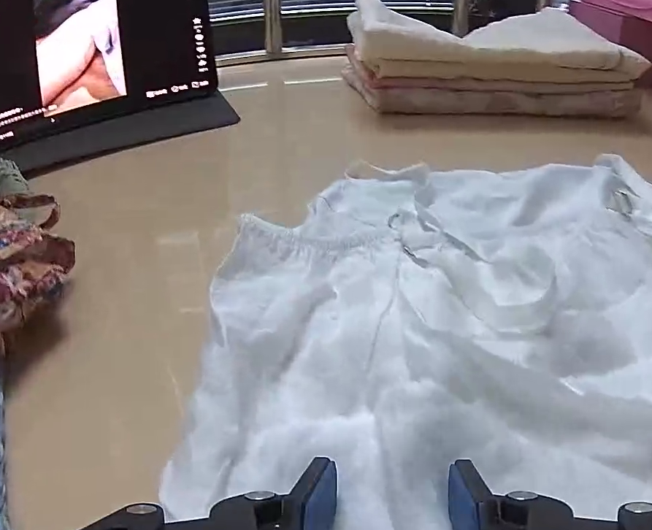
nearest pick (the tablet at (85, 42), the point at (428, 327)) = the point at (428, 327)
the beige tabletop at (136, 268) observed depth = 28 cm
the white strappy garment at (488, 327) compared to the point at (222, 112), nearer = the white strappy garment at (488, 327)
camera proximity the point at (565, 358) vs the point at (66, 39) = the point at (565, 358)
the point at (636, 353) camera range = 19 cm
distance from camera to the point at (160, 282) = 27 cm
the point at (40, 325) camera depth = 24 cm
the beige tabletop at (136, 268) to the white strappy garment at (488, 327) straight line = 19 cm
